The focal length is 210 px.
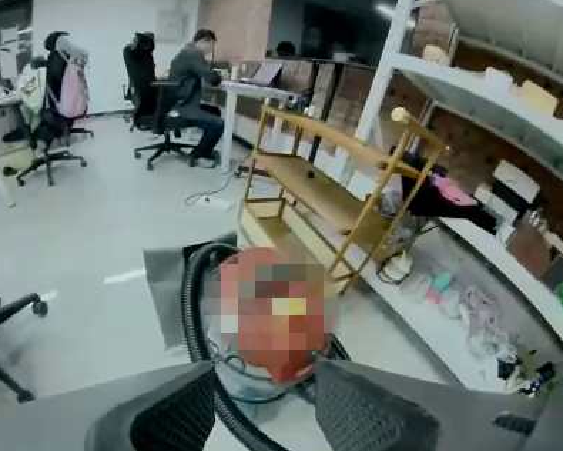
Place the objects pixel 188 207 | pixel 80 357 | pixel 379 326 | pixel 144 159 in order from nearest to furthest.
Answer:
pixel 80 357 → pixel 379 326 → pixel 188 207 → pixel 144 159

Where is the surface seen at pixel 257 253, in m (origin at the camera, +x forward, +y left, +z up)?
(0.497, 0.057, -0.065)

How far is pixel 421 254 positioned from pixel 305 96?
1199 millimetres

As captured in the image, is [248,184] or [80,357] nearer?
[80,357]

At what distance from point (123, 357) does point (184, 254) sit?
0.49 metres

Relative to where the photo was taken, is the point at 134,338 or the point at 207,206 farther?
the point at 207,206

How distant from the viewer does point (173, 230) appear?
1.15 m

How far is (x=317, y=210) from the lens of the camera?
2.425 feet

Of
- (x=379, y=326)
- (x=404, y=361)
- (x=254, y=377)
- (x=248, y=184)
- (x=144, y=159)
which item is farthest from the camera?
(x=144, y=159)

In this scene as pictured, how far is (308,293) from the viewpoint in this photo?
449mm

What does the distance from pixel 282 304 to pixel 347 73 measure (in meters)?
1.82

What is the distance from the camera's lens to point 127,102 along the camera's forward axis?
3.46 meters

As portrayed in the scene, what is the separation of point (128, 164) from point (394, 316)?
2.38 meters

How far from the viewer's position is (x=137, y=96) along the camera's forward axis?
57.43 inches

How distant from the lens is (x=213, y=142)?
183.6cm

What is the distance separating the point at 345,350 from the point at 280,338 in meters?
0.57

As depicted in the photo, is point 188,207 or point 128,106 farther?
point 128,106

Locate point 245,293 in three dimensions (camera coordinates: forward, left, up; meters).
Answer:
(0.402, 0.069, -0.132)

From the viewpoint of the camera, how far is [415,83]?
34.70 inches

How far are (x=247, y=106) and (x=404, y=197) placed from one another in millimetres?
2522

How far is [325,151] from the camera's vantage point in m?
1.87

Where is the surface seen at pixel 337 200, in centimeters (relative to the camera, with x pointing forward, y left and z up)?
(86.9, -22.5, 10.3)

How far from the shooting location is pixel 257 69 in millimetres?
2006
